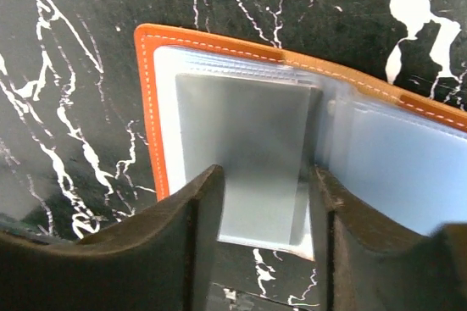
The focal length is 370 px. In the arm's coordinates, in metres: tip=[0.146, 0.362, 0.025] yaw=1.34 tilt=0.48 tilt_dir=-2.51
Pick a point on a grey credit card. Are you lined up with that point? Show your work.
Grey credit card: at (249, 121)
Spot straight below the gripper: (265, 171)
Gap right in the picture ~ -0.006 m
Gap up in the picture ~ 0.022 m
Picture right, in the arm's axes = (cos(yaw), sin(yaw)) = (cos(1.34), sin(1.34)) = (0.229, 0.973)
Picture up, in the arm's axes = (-sin(yaw), cos(yaw)) = (-0.973, 0.229)
Move = gap right * picture right + gap up * picture up = -0.006 * (0.229, 0.973) + 0.022 * (-0.973, 0.229) = (-0.023, -0.001) m
New position = tip + move = (0.146, 0.362) + (-0.023, -0.001) = (0.123, 0.361) m
Length of the move = sqrt((-0.023)**2 + (-0.001)**2) = 0.023 m
Lined up (within 0.02 m)? 0.023 >= 0.02, so no
